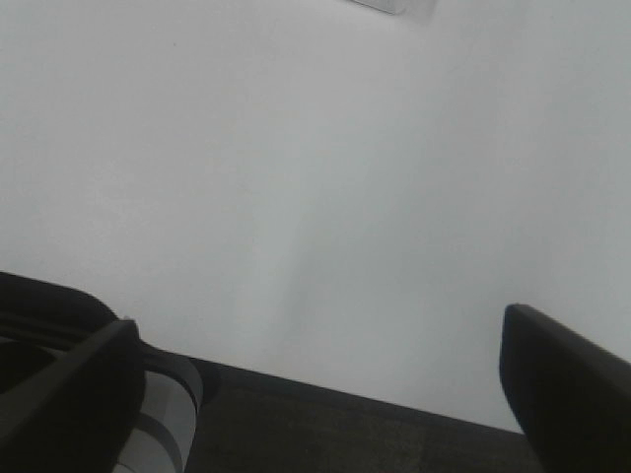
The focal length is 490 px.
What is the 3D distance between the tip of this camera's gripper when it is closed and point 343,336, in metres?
0.220

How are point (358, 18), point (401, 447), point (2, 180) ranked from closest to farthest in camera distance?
1. point (2, 180)
2. point (358, 18)
3. point (401, 447)

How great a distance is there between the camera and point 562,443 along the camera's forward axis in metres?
0.097

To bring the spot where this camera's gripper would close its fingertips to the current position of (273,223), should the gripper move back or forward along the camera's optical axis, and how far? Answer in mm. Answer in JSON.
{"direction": "forward", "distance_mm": 208}

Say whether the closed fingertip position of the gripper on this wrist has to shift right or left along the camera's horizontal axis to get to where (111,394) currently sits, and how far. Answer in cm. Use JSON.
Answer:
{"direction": "left", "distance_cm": 4.2}

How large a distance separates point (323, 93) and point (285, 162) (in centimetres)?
5.4

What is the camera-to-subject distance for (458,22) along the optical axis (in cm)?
34.9

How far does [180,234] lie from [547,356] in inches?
10.15

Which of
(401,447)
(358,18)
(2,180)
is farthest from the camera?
(401,447)

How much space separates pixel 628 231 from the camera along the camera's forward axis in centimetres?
36.7

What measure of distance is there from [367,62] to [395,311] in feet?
0.566

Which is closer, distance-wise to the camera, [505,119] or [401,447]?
[505,119]

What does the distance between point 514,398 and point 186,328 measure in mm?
243

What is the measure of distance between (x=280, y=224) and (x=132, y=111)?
11.8cm

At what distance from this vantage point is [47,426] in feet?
0.264

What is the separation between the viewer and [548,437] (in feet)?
0.332

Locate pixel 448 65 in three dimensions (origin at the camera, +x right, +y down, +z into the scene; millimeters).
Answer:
(93, -108, 348)

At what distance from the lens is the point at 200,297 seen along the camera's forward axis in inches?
12.63

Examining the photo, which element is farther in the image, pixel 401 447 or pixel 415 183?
pixel 401 447

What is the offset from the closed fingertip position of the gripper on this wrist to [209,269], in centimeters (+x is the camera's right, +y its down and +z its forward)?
(-6.9, 0.2, 20.1)

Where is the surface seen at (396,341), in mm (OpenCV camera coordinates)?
(56, 84, 339)

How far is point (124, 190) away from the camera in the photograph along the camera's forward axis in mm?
315

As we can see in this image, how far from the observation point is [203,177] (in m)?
0.322

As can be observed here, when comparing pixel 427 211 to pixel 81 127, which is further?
pixel 427 211

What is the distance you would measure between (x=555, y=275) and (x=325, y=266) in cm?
16.7

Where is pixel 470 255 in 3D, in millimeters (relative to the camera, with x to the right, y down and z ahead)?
(109, 26, 348)

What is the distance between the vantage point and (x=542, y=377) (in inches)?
4.02
